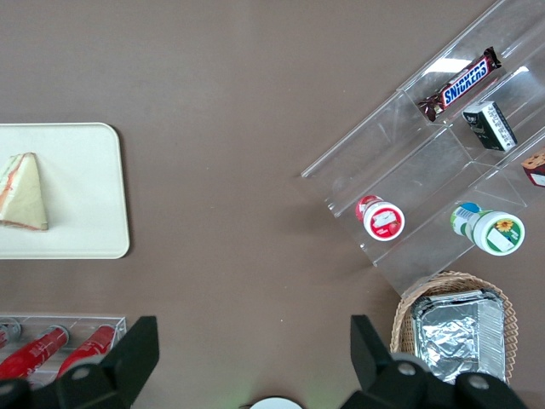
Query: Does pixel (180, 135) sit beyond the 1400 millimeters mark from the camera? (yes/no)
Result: No
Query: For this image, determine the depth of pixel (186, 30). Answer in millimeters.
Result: 556 millimeters
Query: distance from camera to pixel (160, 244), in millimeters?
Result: 634 millimeters
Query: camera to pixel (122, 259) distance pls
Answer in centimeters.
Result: 64.3 centimeters
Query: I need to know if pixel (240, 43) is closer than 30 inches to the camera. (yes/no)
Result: Yes
